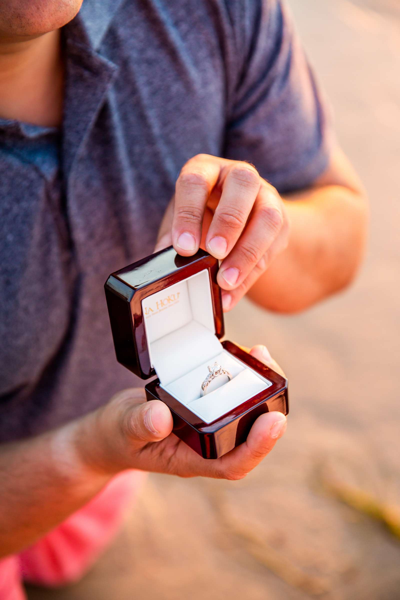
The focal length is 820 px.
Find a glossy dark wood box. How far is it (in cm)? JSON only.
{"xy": [138, 354], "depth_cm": 48.8}
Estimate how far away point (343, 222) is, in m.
0.669
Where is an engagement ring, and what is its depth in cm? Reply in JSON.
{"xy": [213, 376], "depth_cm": 48.6}
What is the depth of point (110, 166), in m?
0.587
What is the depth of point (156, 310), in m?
0.509
